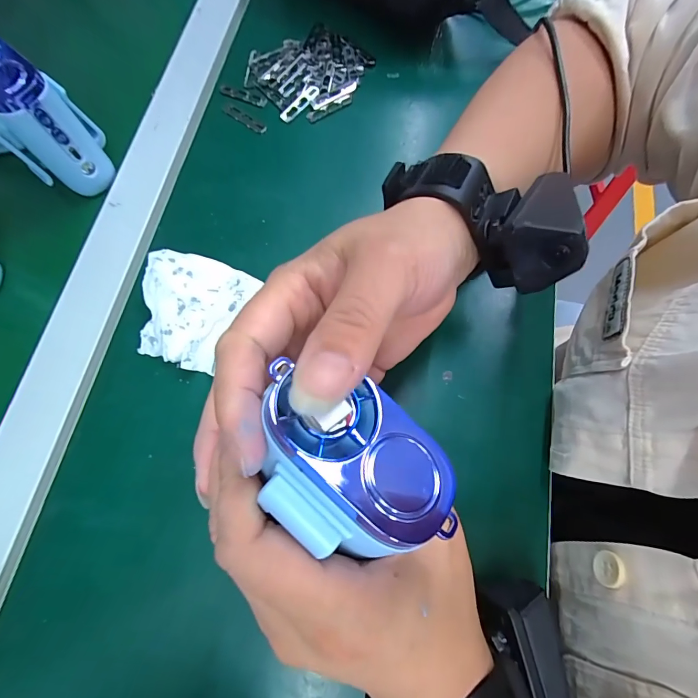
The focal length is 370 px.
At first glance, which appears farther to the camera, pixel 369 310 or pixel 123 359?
pixel 123 359

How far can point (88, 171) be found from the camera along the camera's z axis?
0.899 ft

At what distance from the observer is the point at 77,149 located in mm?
260

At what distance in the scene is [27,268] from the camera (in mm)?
299

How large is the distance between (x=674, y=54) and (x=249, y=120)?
0.919 feet

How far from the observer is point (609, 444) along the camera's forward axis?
0.594 ft

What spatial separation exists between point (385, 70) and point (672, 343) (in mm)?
313

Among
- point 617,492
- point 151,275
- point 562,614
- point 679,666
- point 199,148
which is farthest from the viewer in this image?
point 199,148

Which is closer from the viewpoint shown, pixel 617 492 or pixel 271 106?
pixel 617 492

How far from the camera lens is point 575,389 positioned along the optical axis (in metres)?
0.20

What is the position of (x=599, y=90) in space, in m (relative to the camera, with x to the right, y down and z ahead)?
(0.146, -0.151, 0.216)

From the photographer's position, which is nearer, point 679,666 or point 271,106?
point 679,666

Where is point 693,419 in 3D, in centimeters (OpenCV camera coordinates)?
(14.4, 3.0, 15.6)

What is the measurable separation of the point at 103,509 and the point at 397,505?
0.20 metres

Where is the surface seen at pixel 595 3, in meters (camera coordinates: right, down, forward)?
(0.137, -0.192, 0.206)

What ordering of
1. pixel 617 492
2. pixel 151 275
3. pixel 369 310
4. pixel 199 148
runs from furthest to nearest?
pixel 199 148 > pixel 151 275 > pixel 617 492 > pixel 369 310

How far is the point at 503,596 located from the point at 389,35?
447 millimetres

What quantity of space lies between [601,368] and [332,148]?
25.0 centimetres

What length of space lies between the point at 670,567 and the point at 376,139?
32.2cm

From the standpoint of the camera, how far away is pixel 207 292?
0.26 m

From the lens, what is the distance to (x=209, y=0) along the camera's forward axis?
349mm

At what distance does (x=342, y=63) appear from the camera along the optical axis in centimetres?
32.7

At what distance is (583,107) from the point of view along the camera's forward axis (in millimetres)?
224
